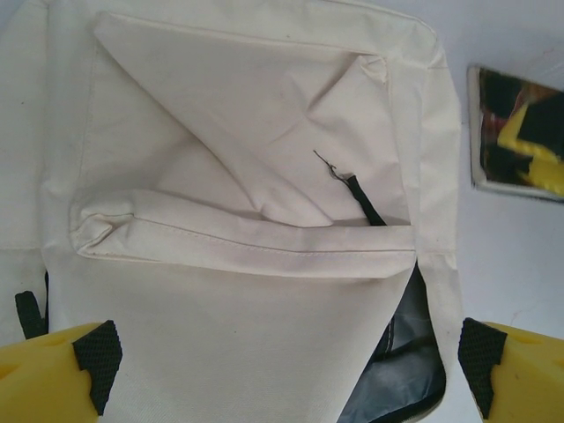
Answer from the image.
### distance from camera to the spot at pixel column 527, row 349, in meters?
Its depth is about 0.073 m.

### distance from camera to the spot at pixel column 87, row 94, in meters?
Its depth is about 0.259 m.

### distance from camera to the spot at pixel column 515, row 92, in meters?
Its depth is about 0.404 m.

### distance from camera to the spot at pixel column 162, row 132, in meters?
Its depth is about 0.266 m.

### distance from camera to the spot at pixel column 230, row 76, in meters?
Its depth is about 0.286 m.

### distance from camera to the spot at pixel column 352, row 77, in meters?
Its depth is about 0.307 m.

